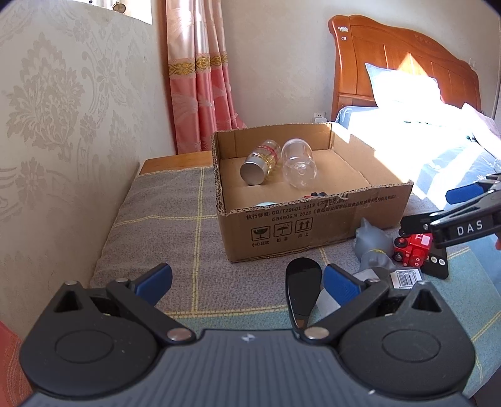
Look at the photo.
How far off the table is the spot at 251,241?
34 millimetres
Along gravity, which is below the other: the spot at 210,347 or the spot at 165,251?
the spot at 165,251
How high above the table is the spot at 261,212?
73 millimetres
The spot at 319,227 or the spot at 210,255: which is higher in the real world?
the spot at 319,227
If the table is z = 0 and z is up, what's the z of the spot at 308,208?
69 millimetres
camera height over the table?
225 millimetres
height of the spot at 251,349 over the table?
161 millimetres
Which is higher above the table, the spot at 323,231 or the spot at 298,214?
the spot at 298,214
